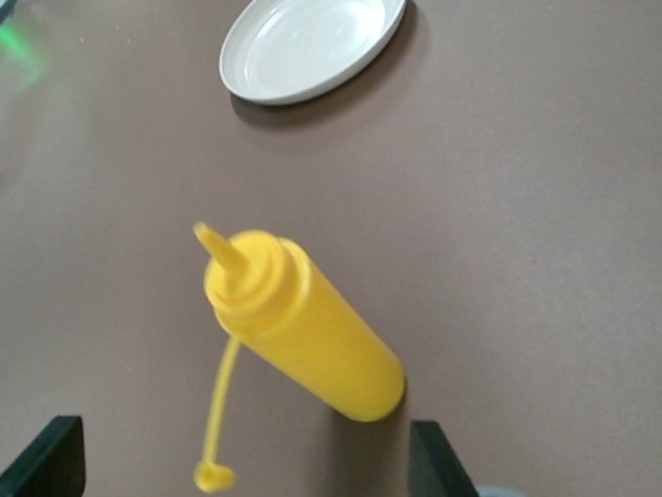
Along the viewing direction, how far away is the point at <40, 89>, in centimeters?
77.1 centimeters
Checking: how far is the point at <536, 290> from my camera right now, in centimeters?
32.7 centimeters
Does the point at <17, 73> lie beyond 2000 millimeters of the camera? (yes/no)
no
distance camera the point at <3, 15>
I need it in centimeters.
103.1 centimeters
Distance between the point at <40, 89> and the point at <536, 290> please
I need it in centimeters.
74.5 centimeters
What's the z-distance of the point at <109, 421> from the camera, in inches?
16.1 inches
